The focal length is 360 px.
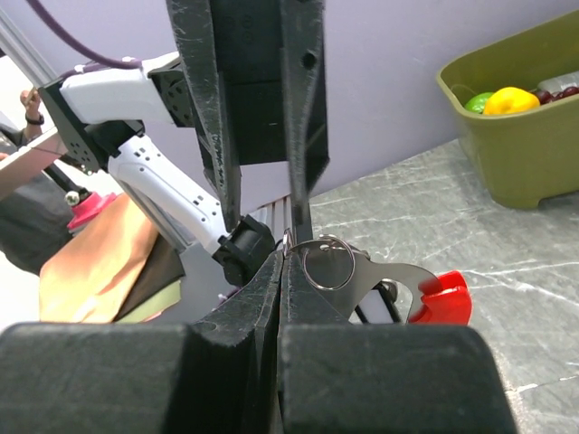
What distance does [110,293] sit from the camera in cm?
78.2

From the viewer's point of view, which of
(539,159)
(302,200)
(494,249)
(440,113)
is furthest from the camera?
(440,113)

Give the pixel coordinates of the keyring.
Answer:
(412,285)

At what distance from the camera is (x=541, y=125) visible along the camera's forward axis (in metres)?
0.419

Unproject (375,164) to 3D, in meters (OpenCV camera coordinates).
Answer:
(0.180, -0.116, 0.805)

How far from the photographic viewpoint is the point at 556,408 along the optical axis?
328 mm

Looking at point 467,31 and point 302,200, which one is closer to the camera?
point 302,200

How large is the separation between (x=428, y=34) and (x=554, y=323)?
53.5 centimetres

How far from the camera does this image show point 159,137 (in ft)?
2.456

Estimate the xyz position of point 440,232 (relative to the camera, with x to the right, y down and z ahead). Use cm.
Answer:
(22.7, 2.8, 55.9)

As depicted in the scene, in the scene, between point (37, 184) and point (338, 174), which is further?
point (37, 184)

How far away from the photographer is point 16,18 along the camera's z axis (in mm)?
600

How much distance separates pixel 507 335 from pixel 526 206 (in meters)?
0.216

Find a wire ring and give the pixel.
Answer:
[327, 262]

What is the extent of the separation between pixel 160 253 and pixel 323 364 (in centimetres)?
93.4

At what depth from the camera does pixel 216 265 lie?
75.5 centimetres

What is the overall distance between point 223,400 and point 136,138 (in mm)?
503

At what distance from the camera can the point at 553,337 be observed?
37.4 cm

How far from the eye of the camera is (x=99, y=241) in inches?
35.93
